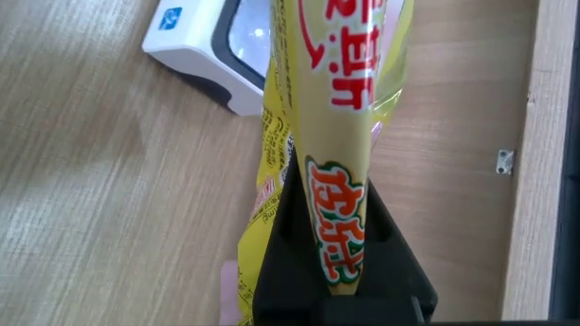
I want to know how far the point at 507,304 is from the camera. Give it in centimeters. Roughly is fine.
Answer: 22 cm or so.
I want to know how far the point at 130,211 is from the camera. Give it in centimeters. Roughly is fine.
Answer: 22 cm or so.
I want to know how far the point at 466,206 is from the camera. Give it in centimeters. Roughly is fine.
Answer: 38 cm or so.
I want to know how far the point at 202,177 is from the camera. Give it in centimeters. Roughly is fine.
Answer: 27 cm or so.
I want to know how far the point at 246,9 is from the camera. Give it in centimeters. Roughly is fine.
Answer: 22 cm or so.
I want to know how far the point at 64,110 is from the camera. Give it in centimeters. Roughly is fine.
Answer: 18 cm or so.
